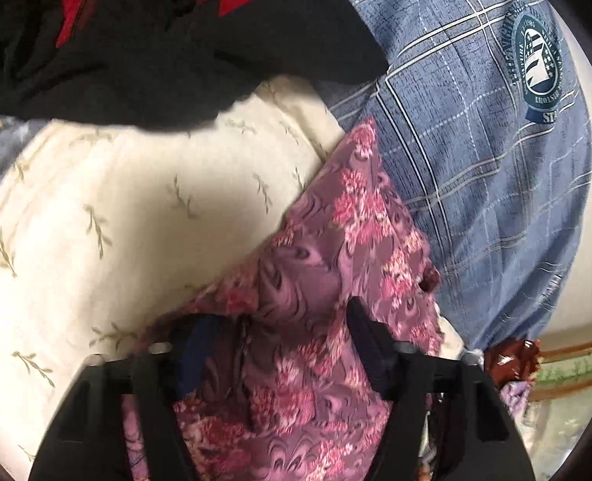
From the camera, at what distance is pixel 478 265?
0.989 ft

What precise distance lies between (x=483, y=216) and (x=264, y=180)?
28.8 cm

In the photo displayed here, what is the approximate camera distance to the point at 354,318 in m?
0.104

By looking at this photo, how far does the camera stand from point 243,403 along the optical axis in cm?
9.9

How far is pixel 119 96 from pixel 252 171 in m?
0.100

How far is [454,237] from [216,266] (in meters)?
0.307

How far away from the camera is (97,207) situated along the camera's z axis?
8.3 cm

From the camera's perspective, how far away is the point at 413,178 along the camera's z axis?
232 millimetres

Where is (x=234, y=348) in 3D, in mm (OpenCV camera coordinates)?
(-31, 54, 108)

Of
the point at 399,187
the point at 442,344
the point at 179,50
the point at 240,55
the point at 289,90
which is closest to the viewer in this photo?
the point at 179,50

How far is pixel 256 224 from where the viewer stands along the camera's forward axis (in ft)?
0.481

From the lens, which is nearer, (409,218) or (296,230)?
(296,230)

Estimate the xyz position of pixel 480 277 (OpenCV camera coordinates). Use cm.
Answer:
(32.5, 6.5, 31.8)

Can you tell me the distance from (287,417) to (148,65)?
20.7 centimetres

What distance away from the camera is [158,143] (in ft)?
0.356

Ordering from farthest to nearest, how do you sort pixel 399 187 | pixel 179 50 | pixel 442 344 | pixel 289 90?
pixel 442 344, pixel 399 187, pixel 289 90, pixel 179 50

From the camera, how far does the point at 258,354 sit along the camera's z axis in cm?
11.2

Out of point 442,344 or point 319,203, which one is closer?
point 319,203

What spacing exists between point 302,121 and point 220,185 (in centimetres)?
11.6

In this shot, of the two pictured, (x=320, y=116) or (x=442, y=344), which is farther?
(x=442, y=344)

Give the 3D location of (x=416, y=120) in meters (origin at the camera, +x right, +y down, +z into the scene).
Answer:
(0.118, -0.115, 0.186)

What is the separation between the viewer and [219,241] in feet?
0.417

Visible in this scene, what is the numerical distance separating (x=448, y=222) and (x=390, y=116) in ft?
0.528
